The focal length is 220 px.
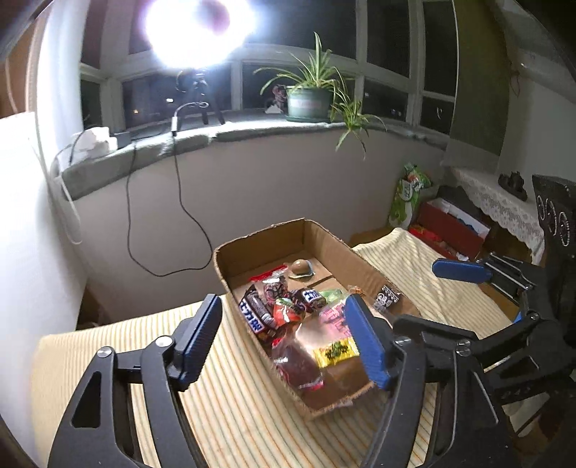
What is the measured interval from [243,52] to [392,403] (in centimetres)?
138.4

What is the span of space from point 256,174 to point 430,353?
1.826ft

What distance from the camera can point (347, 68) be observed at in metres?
1.15

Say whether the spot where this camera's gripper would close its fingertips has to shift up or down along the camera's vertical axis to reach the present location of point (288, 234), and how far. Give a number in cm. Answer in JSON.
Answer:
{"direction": "up", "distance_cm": 4.2}

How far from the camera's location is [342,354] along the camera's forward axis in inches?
7.49

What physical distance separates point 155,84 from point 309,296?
4.245 feet

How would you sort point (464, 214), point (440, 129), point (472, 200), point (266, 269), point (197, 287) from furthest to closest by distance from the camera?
1. point (440, 129)
2. point (472, 200)
3. point (464, 214)
4. point (197, 287)
5. point (266, 269)

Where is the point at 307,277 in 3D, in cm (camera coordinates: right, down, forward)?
(3.8, 6.0, 34.0)

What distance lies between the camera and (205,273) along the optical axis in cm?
64.0

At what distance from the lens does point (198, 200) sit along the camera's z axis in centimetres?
52.8

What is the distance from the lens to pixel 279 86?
1.04 metres

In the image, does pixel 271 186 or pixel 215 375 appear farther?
pixel 271 186

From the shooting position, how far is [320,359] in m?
0.19

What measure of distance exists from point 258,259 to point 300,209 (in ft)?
1.20

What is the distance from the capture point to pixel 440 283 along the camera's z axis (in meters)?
0.32

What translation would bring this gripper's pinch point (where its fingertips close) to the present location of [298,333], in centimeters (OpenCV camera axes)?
(1.6, 7.0, 10.0)

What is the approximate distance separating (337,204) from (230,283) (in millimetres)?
528

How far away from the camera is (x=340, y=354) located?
0.19 m

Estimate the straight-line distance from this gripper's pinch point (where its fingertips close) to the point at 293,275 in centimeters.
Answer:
21.3

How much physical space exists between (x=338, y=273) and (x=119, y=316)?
0.74 meters

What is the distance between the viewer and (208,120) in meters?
0.61

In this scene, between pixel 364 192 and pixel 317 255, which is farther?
pixel 364 192

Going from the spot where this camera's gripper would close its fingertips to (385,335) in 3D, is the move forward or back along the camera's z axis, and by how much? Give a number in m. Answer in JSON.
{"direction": "back", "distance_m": 0.052}

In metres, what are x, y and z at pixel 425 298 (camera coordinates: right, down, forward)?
(0.235, 0.099, 0.304)

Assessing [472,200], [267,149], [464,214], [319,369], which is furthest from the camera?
[472,200]

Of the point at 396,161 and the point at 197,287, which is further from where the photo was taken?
the point at 396,161

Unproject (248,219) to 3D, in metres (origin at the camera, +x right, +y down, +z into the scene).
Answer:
(-0.101, -0.056, 0.623)
